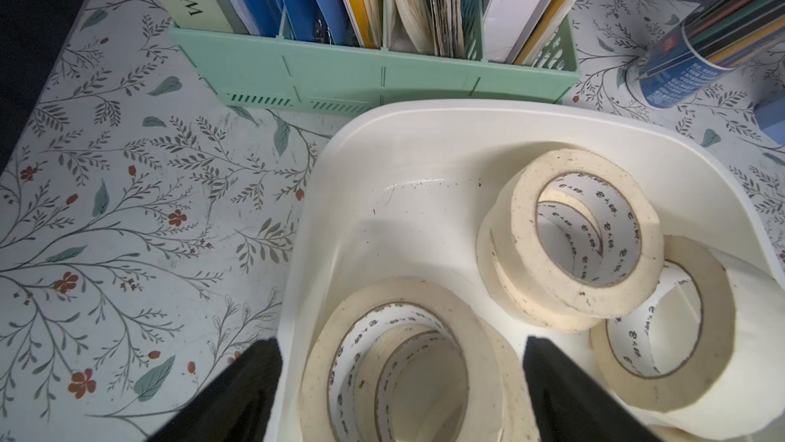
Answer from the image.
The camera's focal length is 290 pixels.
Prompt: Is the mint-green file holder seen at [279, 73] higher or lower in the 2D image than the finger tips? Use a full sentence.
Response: In the 2D image, the mint-green file holder seen at [279, 73] appears higher than the finger tips.

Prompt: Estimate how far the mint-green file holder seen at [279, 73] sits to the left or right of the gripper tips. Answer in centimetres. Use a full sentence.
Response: The lateral move that lines the hand up with the mint-green file holder seen at [279, 73] is 10.2 cm left.

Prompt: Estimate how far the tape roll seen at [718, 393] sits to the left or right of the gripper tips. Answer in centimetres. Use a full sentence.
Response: The lateral move that lines the hand up with the tape roll seen at [718, 393] is 17.5 cm right.

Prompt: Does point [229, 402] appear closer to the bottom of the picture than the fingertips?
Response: Yes.

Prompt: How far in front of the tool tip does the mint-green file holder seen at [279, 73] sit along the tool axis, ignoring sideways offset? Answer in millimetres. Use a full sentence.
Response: Along the tool axis, the mint-green file holder seen at [279, 73] sits beyond the tool tip by 204 mm.

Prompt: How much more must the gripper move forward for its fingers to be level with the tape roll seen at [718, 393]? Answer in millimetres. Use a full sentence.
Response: The along-axis distance from the fingertips to the tape roll seen at [718, 393] works out to 31 mm.

